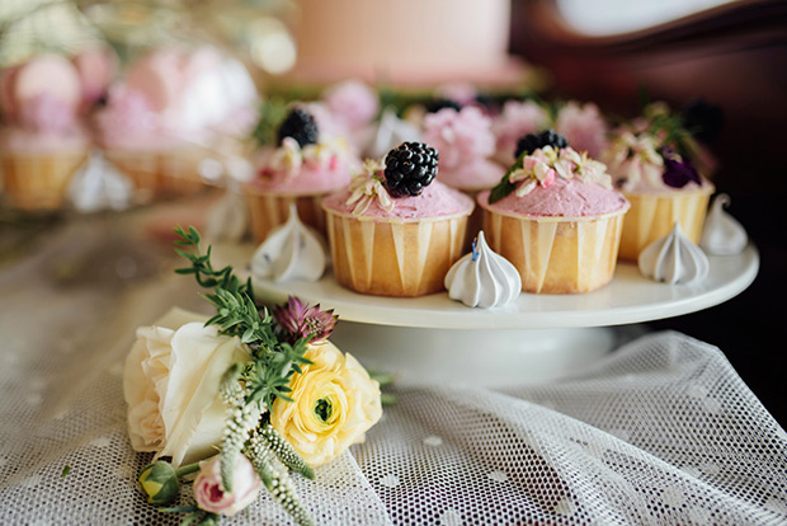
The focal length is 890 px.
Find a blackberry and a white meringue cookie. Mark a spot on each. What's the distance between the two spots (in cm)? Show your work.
Blackberry: at (410, 168), depth ≈ 39.4 cm
White meringue cookie: at (291, 253), depth ≈ 43.5 cm
Difference across the image ≈ 6.8 cm
Depth difference = 43.5 − 39.4 = 4.1 cm
Distance = √(difference across the image² + depth difference²) = √(6.8² + 4.1²) = 7.9 cm
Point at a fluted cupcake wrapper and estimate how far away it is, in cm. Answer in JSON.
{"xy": [557, 249], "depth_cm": 40.9}
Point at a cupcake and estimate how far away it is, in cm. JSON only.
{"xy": [555, 217], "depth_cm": 40.4}
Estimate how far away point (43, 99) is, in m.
0.568
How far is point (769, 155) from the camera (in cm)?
47.6
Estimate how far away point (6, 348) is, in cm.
50.0
